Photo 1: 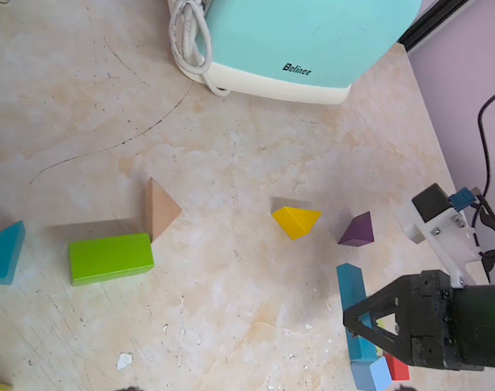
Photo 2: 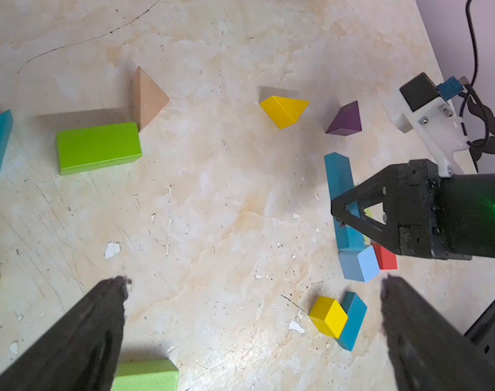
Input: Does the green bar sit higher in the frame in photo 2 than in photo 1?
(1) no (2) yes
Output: (2) yes
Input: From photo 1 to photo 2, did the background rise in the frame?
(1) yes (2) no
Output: (1) yes
